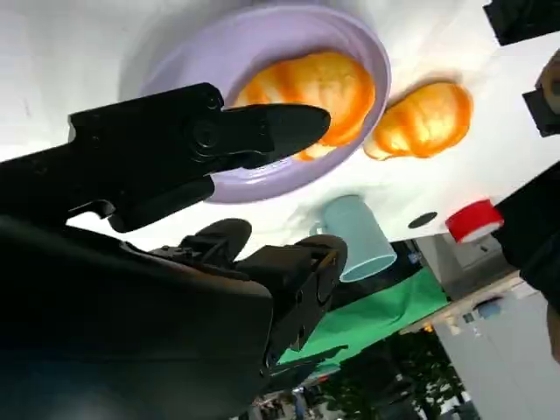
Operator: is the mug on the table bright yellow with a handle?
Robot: the mug isn't yellow, it's a pale blue.
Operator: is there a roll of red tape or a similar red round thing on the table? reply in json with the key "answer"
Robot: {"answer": "yes"}
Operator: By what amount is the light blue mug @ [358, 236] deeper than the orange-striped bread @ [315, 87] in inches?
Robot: Approx. 7.7 inches.
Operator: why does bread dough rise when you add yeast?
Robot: yeast ferments sugars in the dough and gives off carbon dioxide gas, which gets trapped and puffs it up.
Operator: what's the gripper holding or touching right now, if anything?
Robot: the gripper's jaws are open and it doesn't seem to be holding anything.
